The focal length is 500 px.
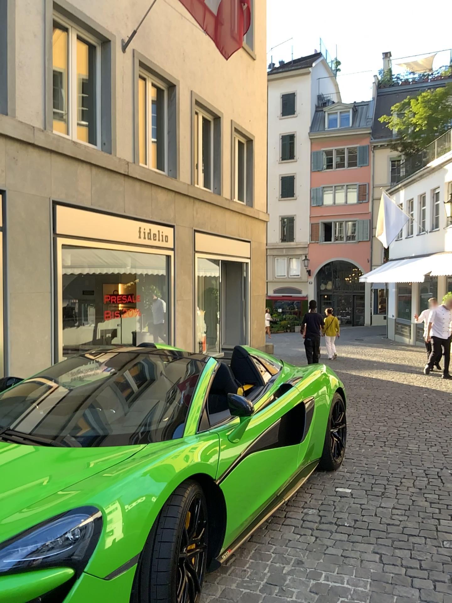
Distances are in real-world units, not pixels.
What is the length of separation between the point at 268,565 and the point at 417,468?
7.35 feet

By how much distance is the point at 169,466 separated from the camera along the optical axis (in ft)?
7.04

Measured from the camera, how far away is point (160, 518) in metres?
2.05

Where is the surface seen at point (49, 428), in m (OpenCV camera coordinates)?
(-0.87, 0.66, 2.48)

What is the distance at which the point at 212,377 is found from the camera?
2.89 metres

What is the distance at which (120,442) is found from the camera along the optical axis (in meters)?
2.35

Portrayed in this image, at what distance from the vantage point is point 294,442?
358 centimetres

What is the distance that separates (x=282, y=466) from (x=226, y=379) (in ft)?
2.73

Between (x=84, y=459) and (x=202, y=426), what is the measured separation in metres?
0.69

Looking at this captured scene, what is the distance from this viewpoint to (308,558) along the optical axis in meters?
2.81

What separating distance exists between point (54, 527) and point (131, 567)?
0.33 m

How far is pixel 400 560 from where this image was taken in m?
2.78

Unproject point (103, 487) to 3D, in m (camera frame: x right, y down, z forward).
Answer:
(-0.47, 0.75, 1.96)

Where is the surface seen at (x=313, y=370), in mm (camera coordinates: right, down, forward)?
(749, 636, 4266)

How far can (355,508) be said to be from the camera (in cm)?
352

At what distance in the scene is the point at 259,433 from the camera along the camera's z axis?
3021 millimetres
